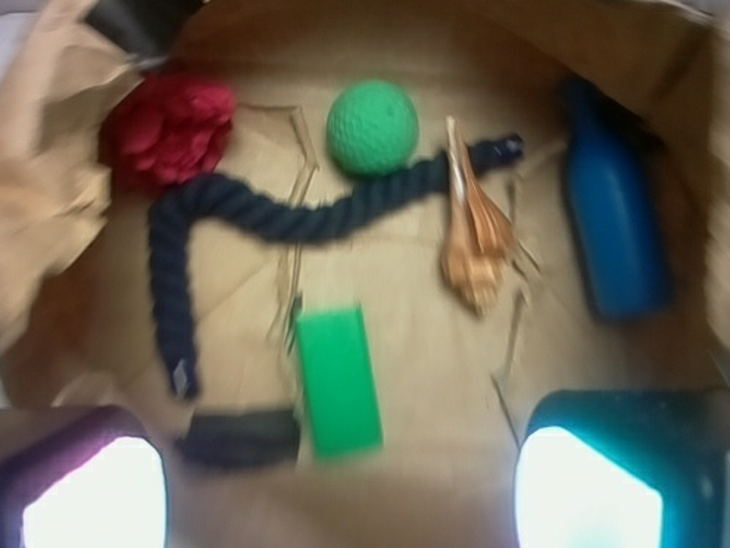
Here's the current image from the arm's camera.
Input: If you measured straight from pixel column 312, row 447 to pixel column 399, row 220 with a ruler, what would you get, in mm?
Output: 111 mm.
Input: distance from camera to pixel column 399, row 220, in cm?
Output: 23.4 cm.
